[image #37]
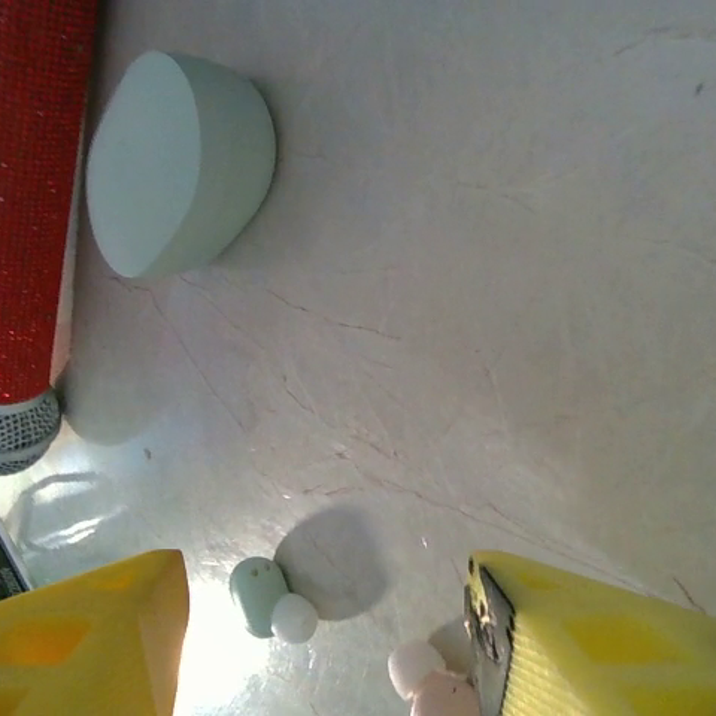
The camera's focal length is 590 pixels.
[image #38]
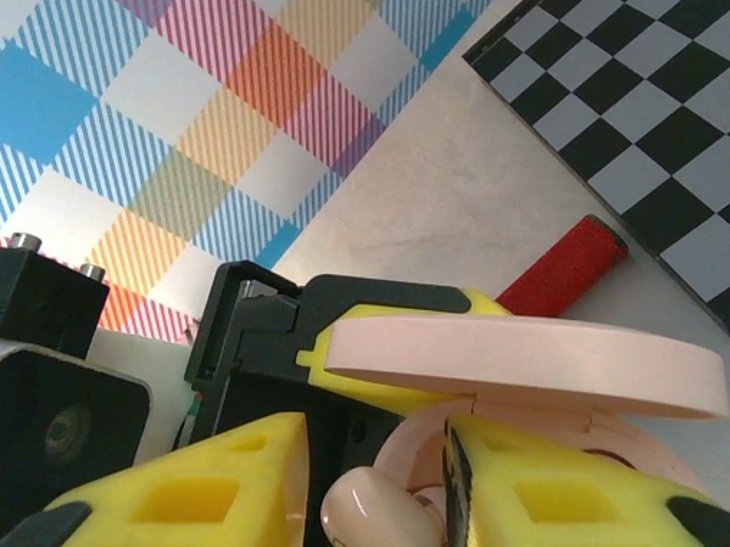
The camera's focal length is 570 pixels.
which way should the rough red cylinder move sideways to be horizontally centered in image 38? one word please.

left

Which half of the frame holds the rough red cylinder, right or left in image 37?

left

